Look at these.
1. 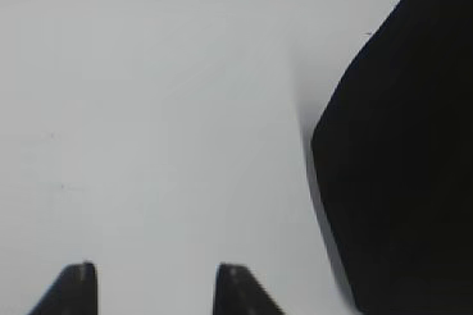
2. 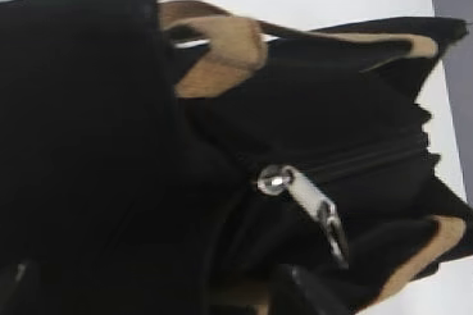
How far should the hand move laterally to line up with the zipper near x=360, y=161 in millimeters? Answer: 77mm right
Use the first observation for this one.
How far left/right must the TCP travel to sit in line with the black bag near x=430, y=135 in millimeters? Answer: 150mm right
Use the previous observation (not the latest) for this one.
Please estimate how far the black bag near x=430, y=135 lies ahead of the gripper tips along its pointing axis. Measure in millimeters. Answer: 220mm
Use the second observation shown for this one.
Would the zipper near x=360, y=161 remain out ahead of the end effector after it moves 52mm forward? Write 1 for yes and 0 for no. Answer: 1
